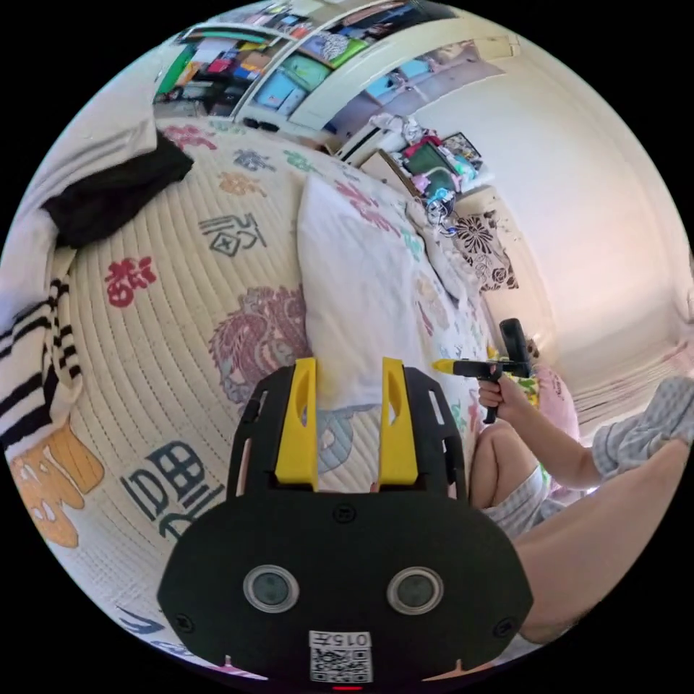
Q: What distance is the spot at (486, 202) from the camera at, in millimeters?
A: 1409mm
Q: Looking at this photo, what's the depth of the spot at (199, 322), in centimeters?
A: 16.4cm
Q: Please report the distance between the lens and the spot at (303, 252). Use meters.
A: 0.266m
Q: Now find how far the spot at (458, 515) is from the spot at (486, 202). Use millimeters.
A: 2473mm
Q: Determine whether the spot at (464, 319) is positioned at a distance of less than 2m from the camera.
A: yes
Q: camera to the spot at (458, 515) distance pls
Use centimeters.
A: 4.3cm
